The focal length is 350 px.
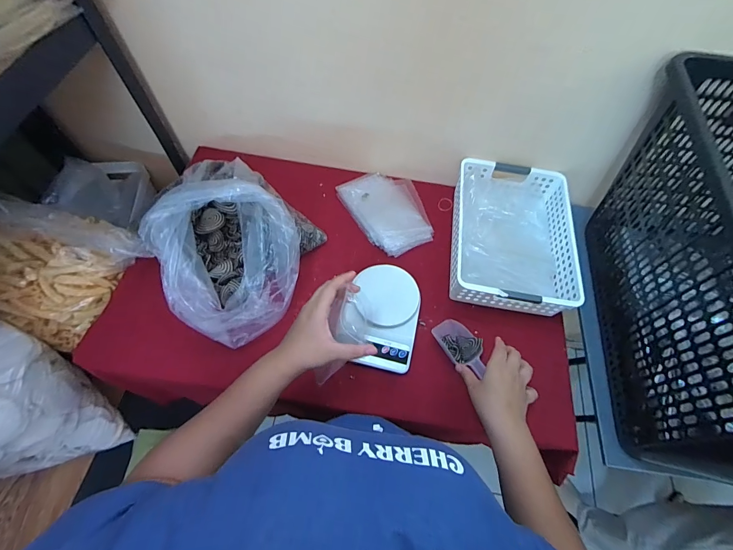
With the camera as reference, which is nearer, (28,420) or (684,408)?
(684,408)

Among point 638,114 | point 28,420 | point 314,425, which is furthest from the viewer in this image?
point 638,114

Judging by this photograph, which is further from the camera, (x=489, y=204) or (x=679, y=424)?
(x=489, y=204)

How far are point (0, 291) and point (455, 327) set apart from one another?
75.3 centimetres

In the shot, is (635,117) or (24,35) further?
(635,117)

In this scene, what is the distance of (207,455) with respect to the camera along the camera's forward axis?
372 millimetres

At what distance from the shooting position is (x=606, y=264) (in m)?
0.59

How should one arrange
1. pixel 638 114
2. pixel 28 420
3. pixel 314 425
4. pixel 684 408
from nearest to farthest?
pixel 314 425, pixel 684 408, pixel 28 420, pixel 638 114

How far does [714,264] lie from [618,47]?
40.3 cm

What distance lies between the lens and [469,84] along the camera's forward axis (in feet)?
2.10

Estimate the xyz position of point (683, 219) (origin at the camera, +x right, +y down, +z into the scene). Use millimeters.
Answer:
(391, -68, 429)

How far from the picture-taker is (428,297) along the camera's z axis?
0.64 meters

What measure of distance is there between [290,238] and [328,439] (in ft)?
1.17

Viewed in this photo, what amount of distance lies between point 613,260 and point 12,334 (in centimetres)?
95.3

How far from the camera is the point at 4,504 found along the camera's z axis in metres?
0.61

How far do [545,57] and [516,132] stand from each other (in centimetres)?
12.6

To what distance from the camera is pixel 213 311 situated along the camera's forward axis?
531mm

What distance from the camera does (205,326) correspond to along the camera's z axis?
527mm

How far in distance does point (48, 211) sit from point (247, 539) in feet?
2.22

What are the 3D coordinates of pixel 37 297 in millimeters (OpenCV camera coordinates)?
(-533, 36, 562)

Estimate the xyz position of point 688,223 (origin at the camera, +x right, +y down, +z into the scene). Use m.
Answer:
(0.388, -0.063, 0.419)

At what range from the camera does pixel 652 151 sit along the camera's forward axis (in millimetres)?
508

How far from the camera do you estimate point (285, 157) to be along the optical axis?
30.48 inches
